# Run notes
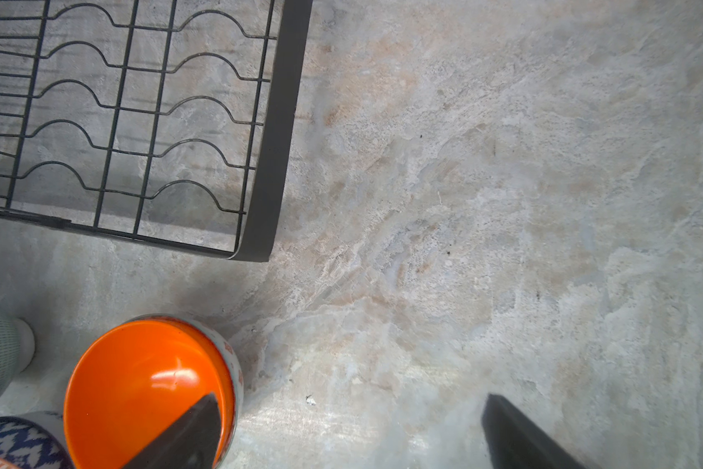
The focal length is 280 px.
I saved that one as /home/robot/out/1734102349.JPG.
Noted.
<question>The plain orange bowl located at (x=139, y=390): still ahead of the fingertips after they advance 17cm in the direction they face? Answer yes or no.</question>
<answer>No</answer>
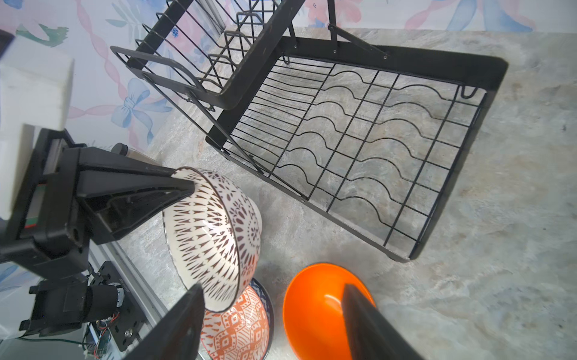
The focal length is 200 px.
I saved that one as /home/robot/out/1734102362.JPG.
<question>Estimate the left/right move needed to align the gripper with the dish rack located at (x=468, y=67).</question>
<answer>To line the gripper up with the dish rack located at (x=468, y=67), it needs to move 29.0cm to the right.</answer>
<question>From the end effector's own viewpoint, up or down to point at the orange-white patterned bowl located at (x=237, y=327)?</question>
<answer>In my own camera frame, to point at the orange-white patterned bowl located at (x=237, y=327) I have to go down.</answer>
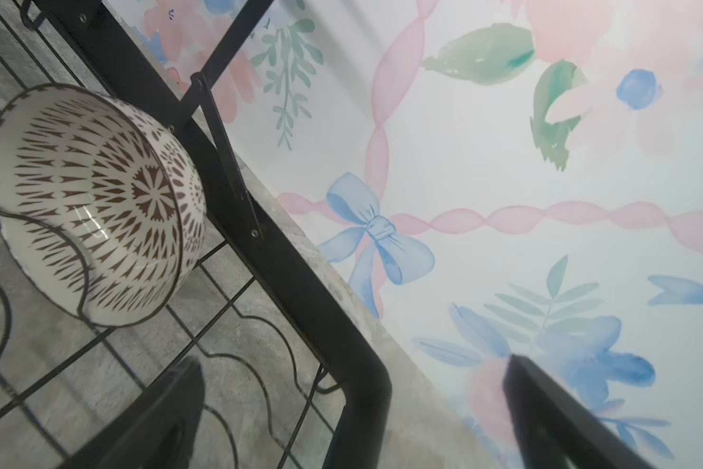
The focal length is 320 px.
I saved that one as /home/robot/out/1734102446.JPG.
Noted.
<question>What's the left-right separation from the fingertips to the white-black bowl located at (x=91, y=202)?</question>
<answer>Lining my fingers up with the white-black bowl located at (x=91, y=202) takes a sideways move of 16.0cm to the left.</answer>
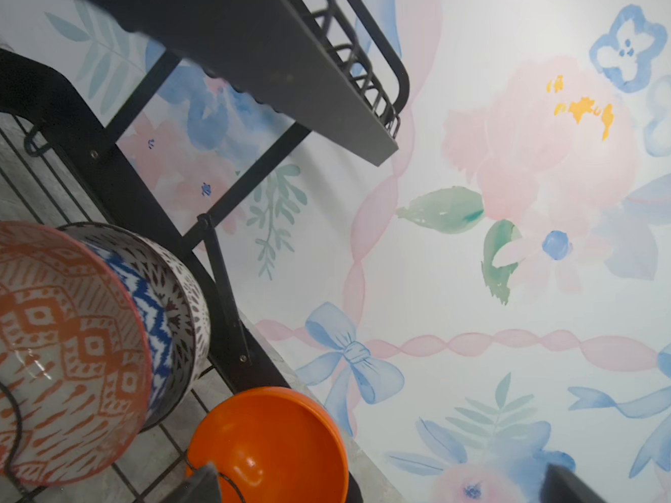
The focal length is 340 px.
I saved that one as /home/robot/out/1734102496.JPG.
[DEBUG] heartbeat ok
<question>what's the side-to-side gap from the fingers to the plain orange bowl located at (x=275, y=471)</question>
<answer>Measured left/right from the fingertips, the plain orange bowl located at (x=275, y=471) sits 7.6cm to the left.</answer>
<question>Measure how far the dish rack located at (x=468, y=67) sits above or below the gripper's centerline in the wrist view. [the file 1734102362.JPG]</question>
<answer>For the arm to point straight at the dish rack located at (x=468, y=67), its up/down shift in the gripper's own frame is 9.4cm up.</answer>
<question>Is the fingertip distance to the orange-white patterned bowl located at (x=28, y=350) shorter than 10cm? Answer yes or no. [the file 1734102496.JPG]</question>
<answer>No</answer>
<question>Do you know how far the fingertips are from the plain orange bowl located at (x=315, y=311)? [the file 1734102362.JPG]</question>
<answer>The gap from the gripper tips to the plain orange bowl located at (x=315, y=311) is around 23.1cm.</answer>
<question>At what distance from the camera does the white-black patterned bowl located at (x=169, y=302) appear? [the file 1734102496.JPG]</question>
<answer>From where the picture was taken, the white-black patterned bowl located at (x=169, y=302) is about 17.8cm away.</answer>
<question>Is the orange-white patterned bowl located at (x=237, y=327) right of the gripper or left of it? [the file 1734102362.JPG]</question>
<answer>To reach the orange-white patterned bowl located at (x=237, y=327), the hand has to go left.</answer>
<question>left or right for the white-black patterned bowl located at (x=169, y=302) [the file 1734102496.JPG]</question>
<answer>To bring the tool in line with the white-black patterned bowl located at (x=169, y=302), nudge it left.</answer>
